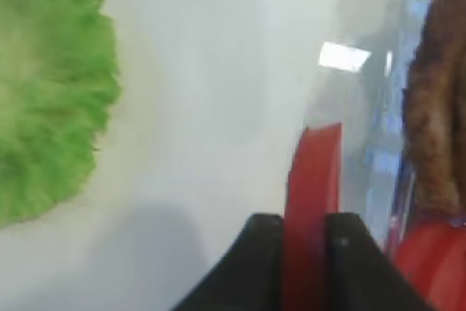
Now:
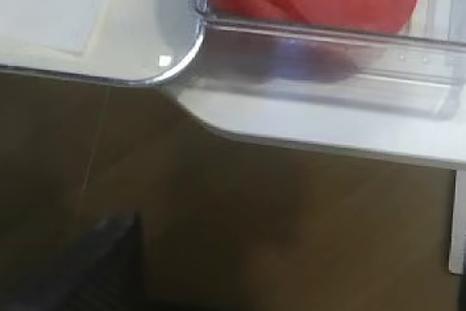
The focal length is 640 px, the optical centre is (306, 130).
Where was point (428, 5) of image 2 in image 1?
out of view
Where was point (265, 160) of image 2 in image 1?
hidden
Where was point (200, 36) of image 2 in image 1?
out of view
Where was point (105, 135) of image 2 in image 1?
hidden
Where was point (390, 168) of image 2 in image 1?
hidden
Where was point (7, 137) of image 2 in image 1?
out of view
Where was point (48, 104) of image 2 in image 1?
hidden
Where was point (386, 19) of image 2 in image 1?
out of view
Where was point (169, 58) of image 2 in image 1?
out of view
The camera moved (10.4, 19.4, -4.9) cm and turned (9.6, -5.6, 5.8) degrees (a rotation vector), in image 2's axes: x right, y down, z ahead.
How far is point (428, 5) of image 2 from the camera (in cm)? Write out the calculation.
Same point in image 1: out of view, so can't triangulate
Depth ≈ 31.4 cm
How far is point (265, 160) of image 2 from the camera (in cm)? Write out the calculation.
Same point in image 1: hidden, so can't triangulate
Depth ≈ 108.6 cm
